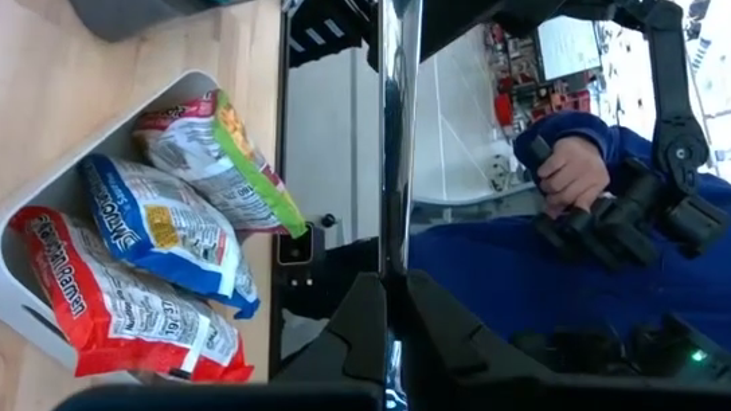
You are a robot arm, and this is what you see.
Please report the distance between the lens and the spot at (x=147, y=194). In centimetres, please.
Approximately 26.2 centimetres

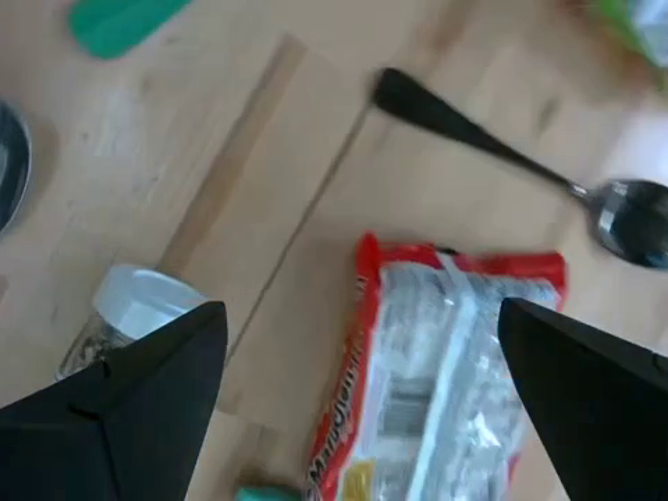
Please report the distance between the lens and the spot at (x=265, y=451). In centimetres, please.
Approximately 21.1 centimetres

